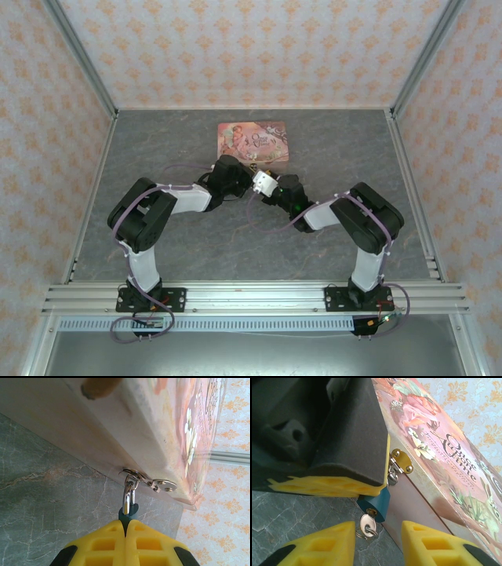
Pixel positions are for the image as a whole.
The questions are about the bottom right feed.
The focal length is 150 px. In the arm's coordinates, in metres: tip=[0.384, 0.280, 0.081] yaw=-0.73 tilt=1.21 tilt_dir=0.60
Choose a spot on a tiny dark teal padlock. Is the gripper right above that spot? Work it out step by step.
Tiny dark teal padlock: pixel (375, 503)
Spot straight below the gripper: (369, 533)
Gap right in the image ≈ -0.010 m (as if seen from straight overhead; perspective puts the point's pixel right of the landing spot)
Gap up in the image ≈ 0.008 m
Image right, in the arm's axes = (cos(yaw), sin(yaw)) = (cos(-0.73), sin(-0.73)) = (0.745, -0.667)
Image up, in the arm's axes = (-sin(yaw), cos(yaw)) = (0.667, 0.745)
Move = gap right · image right + gap up · image up = -0.010 · (0.745, -0.667) + 0.008 · (0.667, 0.745) = (-0.002, 0.013) m
Goal = tip + move = (0.384, 0.280) + (-0.002, 0.013) = (0.382, 0.293) m
Distance to move = √((-0.002)² + 0.013²) = 0.013 m
Lined up (within 0.02 m)? 0.013 < 0.02, so yes
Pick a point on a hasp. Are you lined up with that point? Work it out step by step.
Hasp: pixel (401, 461)
Spot straight below the gripper: (369, 533)
Gap right in the image ≈ 0.014 m
Gap up in the image ≈ 0.052 m
Image right, in the arm's axes = (cos(yaw), sin(yaw)) = (cos(-0.73), sin(-0.73)) = (0.745, -0.667)
Image up, in the arm's axes = (-sin(yaw), cos(yaw)) = (0.667, 0.745)
Move = gap right · image right + gap up · image up = 0.014 · (0.745, -0.667) + 0.052 · (0.667, 0.745) = (0.045, 0.029) m
Goal = tip + move = (0.384, 0.280) + (0.045, 0.029) = (0.429, 0.309) m
Distance to move = √(0.045² + 0.029²) = 0.054 m
Lined up (within 0.02 m)? 0.054 ≥ 0.02, so no
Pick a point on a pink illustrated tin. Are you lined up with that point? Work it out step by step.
Pink illustrated tin: pixel (439, 456)
Spot straight below the gripper: (369, 533)
Gap right in the image ≈ 0.056 m
Gap up in the image ≈ 0.073 m
Image right, in the arm's axes = (cos(yaw), sin(yaw)) = (cos(-0.73), sin(-0.73)) = (0.745, -0.667)
Image up, in the arm's axes = (-sin(yaw), cos(yaw)) = (0.667, 0.745)
Move = gap right · image right + gap up · image up = 0.056 · (0.745, -0.667) + 0.073 · (0.667, 0.745) = (0.090, 0.017) m
Goal = tip + move = (0.384, 0.280) + (0.090, 0.017) = (0.474, 0.297) m
Distance to move = √(0.090² + 0.017²) = 0.092 m
Lined up (within 0.02 m)? 0.092 ≥ 0.02, so no
